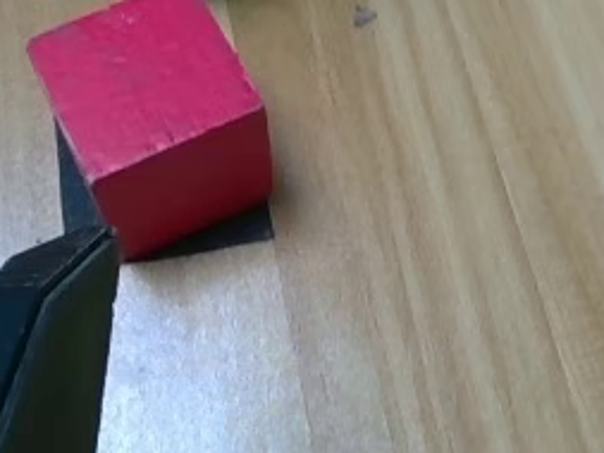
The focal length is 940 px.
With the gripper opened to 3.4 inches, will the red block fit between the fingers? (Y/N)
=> Y
